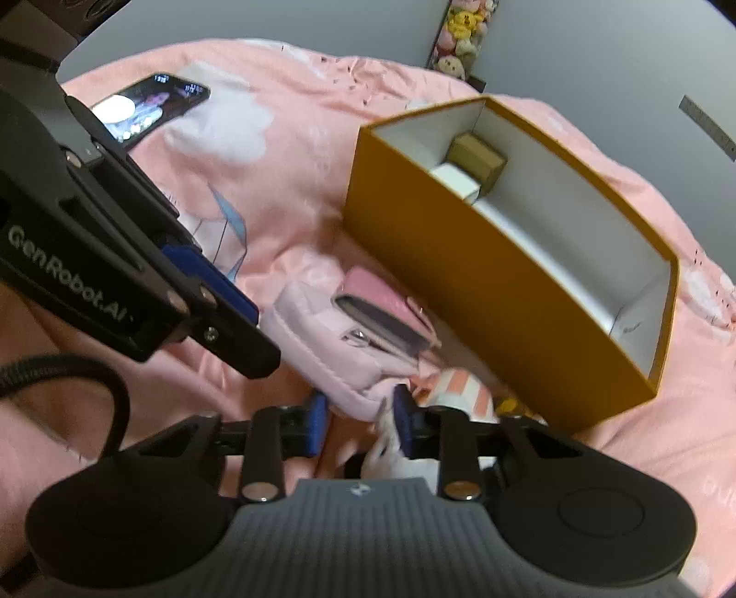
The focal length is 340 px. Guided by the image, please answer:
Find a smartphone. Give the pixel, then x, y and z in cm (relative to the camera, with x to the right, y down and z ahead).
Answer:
[152,104], at (-17.4, -17.1, 20.8)

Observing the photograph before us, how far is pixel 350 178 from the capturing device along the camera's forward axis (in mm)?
283

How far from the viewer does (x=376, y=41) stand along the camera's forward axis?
53.81 inches

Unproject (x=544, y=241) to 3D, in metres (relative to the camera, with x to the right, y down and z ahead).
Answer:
(0.226, -0.086, 0.379)

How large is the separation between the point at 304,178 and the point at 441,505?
0.267 meters

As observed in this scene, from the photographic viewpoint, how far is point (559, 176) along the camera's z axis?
32.7cm

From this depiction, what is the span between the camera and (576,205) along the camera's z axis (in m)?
0.330

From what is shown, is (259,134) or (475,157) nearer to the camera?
(259,134)

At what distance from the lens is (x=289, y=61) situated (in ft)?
1.174

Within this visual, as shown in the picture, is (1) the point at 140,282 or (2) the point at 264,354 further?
(2) the point at 264,354

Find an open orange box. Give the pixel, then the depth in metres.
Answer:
(487, 294), 0.242 metres

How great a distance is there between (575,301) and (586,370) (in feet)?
0.186

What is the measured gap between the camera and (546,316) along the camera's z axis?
0.210 m

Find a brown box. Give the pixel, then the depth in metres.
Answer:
(476, 158), 0.352 metres

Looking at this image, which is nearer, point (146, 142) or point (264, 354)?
point (264, 354)

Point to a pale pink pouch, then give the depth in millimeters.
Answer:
(331,349), 154 millimeters

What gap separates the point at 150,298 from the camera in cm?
6.4

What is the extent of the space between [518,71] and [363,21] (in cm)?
93.9

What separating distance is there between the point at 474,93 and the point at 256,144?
1.881 feet

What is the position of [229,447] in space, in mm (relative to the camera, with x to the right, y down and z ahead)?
(-35, 36, 82)

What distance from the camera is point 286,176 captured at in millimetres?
257

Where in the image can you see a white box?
(455, 180)
